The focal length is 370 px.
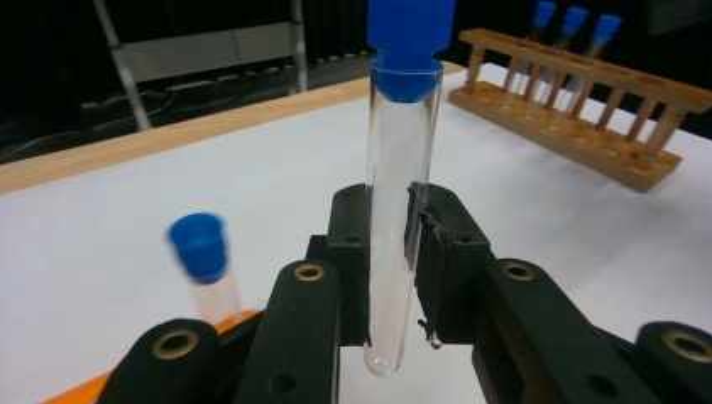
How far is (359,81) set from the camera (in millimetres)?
572

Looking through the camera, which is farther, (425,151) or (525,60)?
(525,60)

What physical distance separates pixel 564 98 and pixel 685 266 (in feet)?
0.947

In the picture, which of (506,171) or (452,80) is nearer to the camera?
(506,171)

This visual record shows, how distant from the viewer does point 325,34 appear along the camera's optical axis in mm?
2298

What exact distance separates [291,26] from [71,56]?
101.7 cm

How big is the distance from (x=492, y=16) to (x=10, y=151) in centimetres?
190.2

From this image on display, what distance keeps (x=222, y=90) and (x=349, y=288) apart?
85.00 inches

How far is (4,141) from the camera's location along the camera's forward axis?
155.4 cm

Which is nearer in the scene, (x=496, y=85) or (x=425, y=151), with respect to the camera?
(x=425, y=151)

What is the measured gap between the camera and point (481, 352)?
76 mm

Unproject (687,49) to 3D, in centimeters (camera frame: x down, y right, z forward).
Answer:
(-29.6, 64.3, 70.9)

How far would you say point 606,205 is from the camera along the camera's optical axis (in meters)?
0.313

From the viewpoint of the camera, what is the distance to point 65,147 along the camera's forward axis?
1524 mm

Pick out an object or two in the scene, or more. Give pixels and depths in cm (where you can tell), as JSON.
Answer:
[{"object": "blue cap", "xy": [408, 41]}, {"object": "test tube", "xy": [396, 222], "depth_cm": 7.8}]

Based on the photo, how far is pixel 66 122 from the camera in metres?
1.421

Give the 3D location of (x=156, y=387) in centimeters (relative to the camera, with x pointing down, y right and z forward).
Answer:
(2.5, -2.7, 4.9)

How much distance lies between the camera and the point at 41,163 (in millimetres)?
377
